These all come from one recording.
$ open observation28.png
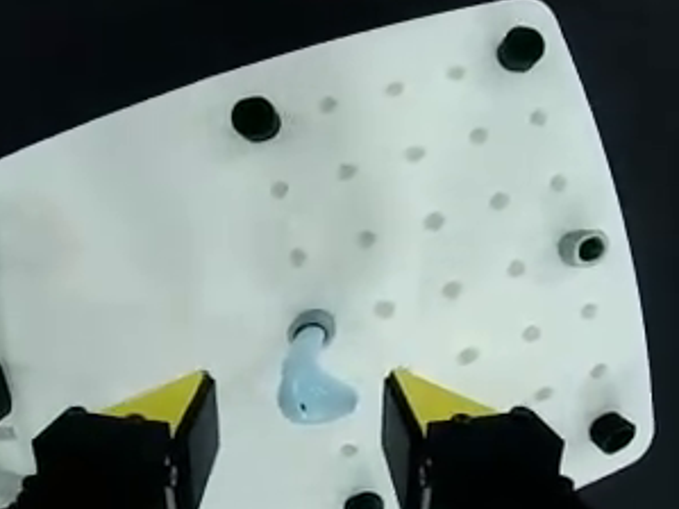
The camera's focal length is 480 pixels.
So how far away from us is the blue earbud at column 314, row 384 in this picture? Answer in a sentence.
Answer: In camera coordinates, the blue earbud at column 314, row 384 has a depth of 4 in.
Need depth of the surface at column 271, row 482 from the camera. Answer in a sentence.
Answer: The camera is separated from the surface at column 271, row 482 by 5 in.
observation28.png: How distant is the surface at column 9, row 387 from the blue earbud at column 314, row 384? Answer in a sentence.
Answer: The estimated distance from the surface at column 9, row 387 to the blue earbud at column 314, row 384 is 5 in.
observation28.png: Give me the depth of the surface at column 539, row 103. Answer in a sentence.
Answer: The surface at column 539, row 103 sits 5 in from the camera.
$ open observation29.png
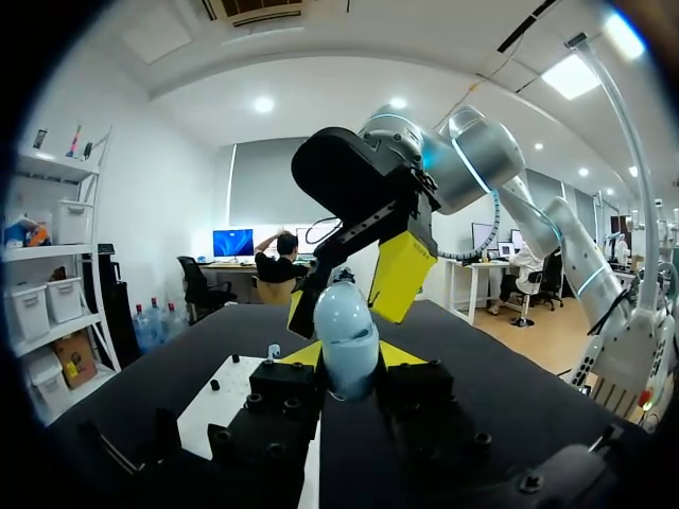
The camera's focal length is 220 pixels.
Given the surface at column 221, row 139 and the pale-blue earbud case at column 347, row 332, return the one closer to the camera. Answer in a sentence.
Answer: Between the surface at column 221, row 139 and the pale-blue earbud case at column 347, row 332, the one more in the foreground is the pale-blue earbud case at column 347, row 332.
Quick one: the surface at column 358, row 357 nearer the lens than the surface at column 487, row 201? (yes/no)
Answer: yes
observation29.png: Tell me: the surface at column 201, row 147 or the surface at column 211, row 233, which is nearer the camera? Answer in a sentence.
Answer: Comparing how far the surface at column 201, row 147 and the surface at column 211, row 233 are from the camera, the nearer is the surface at column 201, row 147.
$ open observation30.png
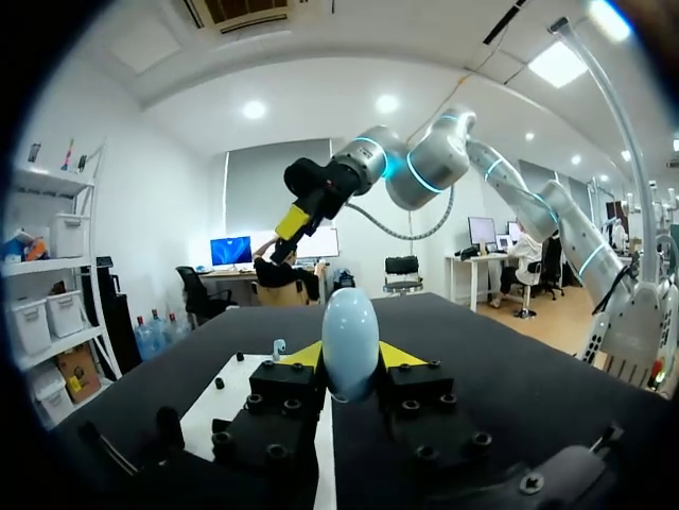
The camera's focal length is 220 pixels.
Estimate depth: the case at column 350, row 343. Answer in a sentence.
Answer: The case at column 350, row 343 has a depth from the camera of 4 in.
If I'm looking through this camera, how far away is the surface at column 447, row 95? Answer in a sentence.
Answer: The surface at column 447, row 95 lies at roughly 68 in from the camera.
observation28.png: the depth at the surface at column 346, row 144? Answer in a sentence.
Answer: Along the camera's viewing axis, the surface at column 346, row 144 is 5 in out.
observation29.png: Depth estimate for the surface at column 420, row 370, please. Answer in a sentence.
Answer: From the look of it, the surface at column 420, row 370 is 3 in from the camera.
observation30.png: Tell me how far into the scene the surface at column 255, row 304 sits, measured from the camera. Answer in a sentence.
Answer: The photo places the surface at column 255, row 304 at a depth of 99 in.
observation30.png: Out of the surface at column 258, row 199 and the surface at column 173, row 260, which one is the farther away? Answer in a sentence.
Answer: Of the two, the surface at column 258, row 199 and the surface at column 173, row 260, the farther is the surface at column 258, row 199.
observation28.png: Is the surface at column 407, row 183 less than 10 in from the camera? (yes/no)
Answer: yes
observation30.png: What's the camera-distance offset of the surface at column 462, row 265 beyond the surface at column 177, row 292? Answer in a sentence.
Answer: The surface at column 462, row 265 is more remote from the camera than the surface at column 177, row 292 by 23 in.
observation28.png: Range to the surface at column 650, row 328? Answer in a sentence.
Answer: Relative to the camera, the surface at column 650, row 328 sits at a depth of 5 in.
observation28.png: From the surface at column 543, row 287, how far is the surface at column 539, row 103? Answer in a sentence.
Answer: Measured point to point, the surface at column 543, row 287 and the surface at column 539, row 103 are 2 in apart.
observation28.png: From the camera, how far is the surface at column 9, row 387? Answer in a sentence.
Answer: From the lens, the surface at column 9, row 387 is about 5 in away.
